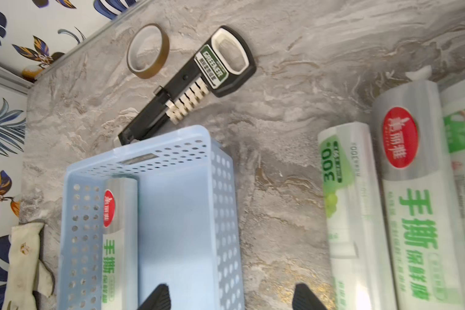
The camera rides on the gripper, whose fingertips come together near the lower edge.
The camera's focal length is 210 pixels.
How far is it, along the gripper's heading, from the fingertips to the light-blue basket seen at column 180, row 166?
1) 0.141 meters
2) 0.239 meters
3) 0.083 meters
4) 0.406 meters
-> 2) 0.239 meters
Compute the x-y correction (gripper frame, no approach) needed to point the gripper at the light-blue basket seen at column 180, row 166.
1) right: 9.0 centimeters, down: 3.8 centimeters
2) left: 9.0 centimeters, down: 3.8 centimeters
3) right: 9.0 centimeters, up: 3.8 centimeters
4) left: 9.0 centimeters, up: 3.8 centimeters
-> 2) left: 9.0 centimeters, down: 3.8 centimeters
